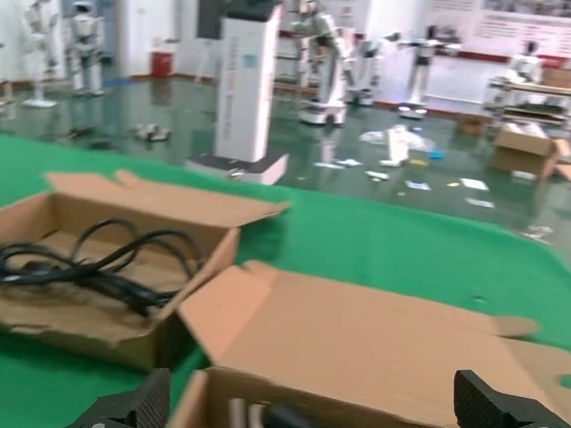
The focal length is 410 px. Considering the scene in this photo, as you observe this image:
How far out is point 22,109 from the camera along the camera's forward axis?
450.4cm

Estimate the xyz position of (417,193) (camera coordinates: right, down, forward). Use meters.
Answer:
(1.100, -0.169, 3.393)

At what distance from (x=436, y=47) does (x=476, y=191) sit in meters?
3.304

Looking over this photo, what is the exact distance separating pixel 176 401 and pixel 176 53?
23.009 ft

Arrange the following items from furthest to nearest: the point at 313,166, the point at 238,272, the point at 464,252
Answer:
the point at 313,166 > the point at 464,252 > the point at 238,272

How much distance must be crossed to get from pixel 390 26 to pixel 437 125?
65.60 inches

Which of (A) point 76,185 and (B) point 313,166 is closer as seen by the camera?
(A) point 76,185

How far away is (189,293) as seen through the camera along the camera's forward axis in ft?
1.108

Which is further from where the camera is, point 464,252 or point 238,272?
point 464,252

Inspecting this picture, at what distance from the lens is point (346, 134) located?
5.180 m

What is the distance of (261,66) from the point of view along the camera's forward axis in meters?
2.420

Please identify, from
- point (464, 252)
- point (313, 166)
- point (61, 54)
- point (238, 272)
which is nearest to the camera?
point (238, 272)

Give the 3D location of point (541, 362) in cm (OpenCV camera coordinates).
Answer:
(21.5, 12.5, 33.9)

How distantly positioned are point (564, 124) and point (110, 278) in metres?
6.845

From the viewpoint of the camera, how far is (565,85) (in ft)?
19.064

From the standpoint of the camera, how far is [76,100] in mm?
5195

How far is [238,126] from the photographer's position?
2571mm

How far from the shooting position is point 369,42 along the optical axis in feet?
19.823

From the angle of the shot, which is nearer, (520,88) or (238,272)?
(238,272)

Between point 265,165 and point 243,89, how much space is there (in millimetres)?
494

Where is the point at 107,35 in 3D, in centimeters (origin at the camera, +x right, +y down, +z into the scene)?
(-265.0, -265.1, 592.3)

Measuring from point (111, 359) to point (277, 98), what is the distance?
5.827m

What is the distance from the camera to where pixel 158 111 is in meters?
5.187
